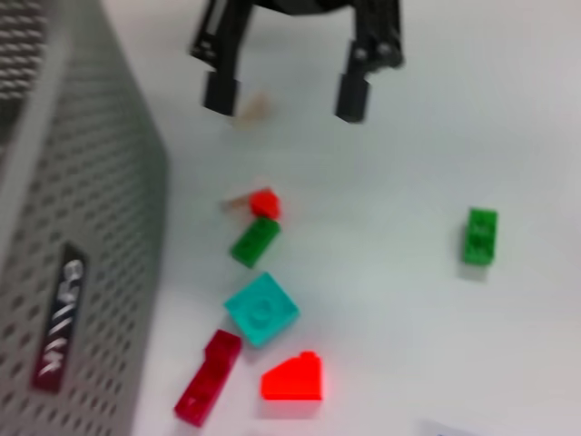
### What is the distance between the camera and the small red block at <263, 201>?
13.3 in

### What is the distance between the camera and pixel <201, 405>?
11.4 in

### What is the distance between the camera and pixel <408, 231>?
13.0 in

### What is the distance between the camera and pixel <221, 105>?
9.8 in

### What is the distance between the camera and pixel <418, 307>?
12.1 in

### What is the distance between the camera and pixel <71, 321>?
8.9 in

